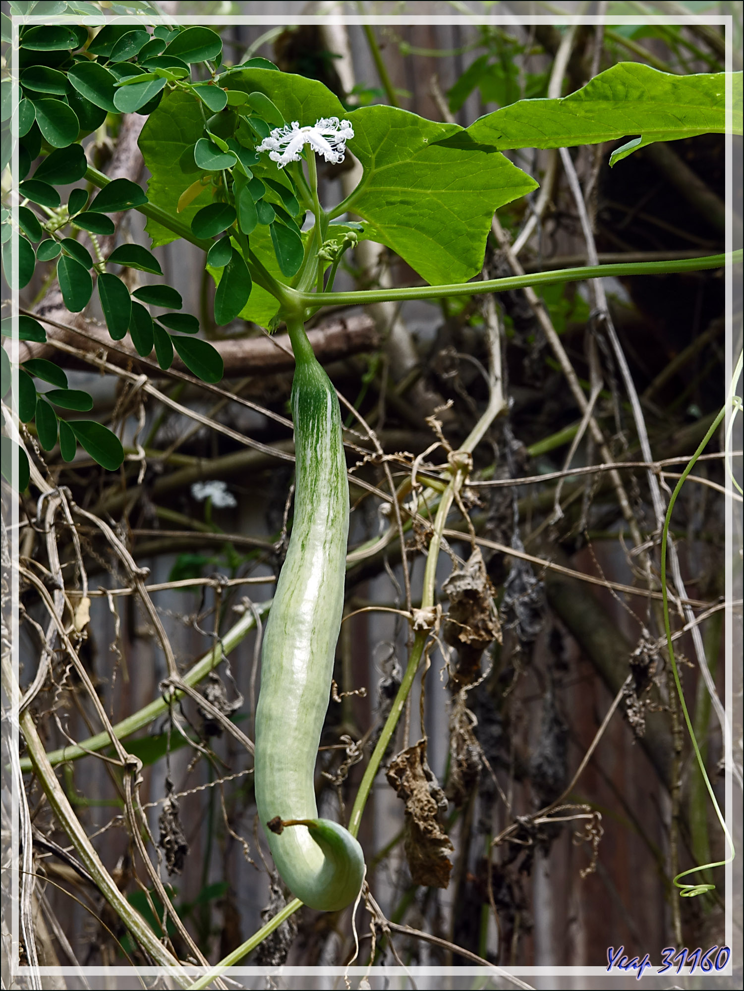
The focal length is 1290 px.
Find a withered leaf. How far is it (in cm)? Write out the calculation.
Position in the image: (423, 816)
Endpoints: (409, 747), (434, 886)
Size in the image = sqrt((434 - 409)**2 + (886 - 747)**2) = 141 px
Real size ~ 8.3 cm
Distance from the camera = focal length * real size / size in the image = 1290 * 8.3 / 141 = 75.9 cm
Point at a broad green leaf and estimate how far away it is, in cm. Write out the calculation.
Position in the image: (429, 191)
Endpoints: (354, 112), (483, 252)
Size in the image = sqrt((483 - 354)**2 + (252 - 112)**2) = 190 px
Real size ~ 9.8 cm
Distance from the camera = focal length * real size / size in the image = 1290 * 9.8 / 190 = 66.5 cm
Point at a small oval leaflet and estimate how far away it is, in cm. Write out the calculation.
Position in the image: (115, 304)
Endpoints: (108, 272), (121, 338)
Size in the image = sqrt((121 - 108)**2 + (338 - 272)**2) = 67 px
Real size ~ 3.3 cm
Distance from the camera = focal length * real size / size in the image = 1290 * 3.3 / 67 = 63.5 cm
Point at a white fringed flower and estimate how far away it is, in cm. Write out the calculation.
Position in the image: (313, 136)
Endpoints: (256, 148), (353, 134)
Size in the image = sqrt((353 - 256)**2 + (148 - 134)**2) = 98 px
Real size ~ 4.4 cm
Distance from the camera = focal length * real size / size in the image = 1290 * 4.4 / 98 = 57.9 cm
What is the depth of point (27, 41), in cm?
62.7
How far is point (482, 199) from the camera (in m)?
0.673
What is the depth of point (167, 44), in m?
0.613
